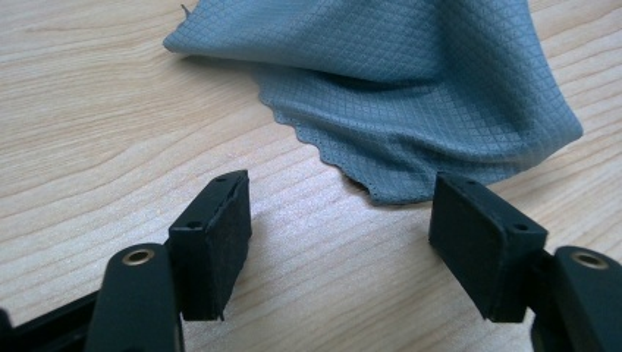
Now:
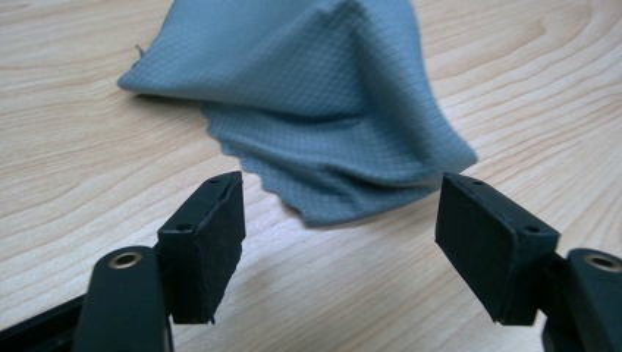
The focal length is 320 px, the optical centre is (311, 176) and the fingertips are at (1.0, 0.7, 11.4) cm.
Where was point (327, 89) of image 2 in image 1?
[401, 49]
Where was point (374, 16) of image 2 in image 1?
out of view
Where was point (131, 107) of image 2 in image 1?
[178, 70]
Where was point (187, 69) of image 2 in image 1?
[240, 26]
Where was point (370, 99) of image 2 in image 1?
[450, 61]
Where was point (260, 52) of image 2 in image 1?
[326, 3]
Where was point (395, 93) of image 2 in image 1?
[493, 48]
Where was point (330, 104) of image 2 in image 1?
[402, 67]
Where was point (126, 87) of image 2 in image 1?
[173, 47]
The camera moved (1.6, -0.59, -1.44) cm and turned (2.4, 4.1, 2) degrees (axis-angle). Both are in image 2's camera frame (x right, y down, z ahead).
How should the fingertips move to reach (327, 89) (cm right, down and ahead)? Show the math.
In image 1: (401, 49)
Lens distortion: small
Without the rotation = (401, 49) rotated by (-2.4, -4.1, -2) degrees = (371, 64)
Parallax in x = 371 - 327 = 44 px
Pixels from centre = 371 - 311 = 60 px
Depth = (focal length × move right - pixels from centre × move ahead) / parallax = (320 × 1.6 - 60 × (-1.44)) / 44 = (512 - (-86.4)) / 44 = 598.4 / 44 = 13.6 cm
Right of the camera = (x - centre x) × depth / focal length = (327 - 311) × 13.6 / 320 = 0.7 cm
Down from the camera = (y - centre y) × depth / focal length = (89 - 176) × 13.6 / 320 = -3.7 cm
Offset = (right, down, depth) - fingertips = (0.7, -3.7, 13.6) - (1.0, 0.7, 11.4) = (-0.3, -4.4, 2.2) cm
Between the fingers? no
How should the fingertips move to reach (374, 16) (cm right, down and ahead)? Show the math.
In image 1: out of view, so can't triangulate
Estimated depth ≈ 12.4 cm
Right of the camera = (x - centre x) × depth / focal length = (374 - 311) × 12.4 / 320 = 2.4 cm
Down from the camera = (y - centre y) × depth / focal length = (16 - 176) × 12.4 / 320 = -6.2 cm
Offset = (right, down, depth) - fingertips = (2.4, -6.2, 12.4) - (1.0, 0.7, 11.4) = (1.4, -6.9, 1.0) cm
Between the fingers? no
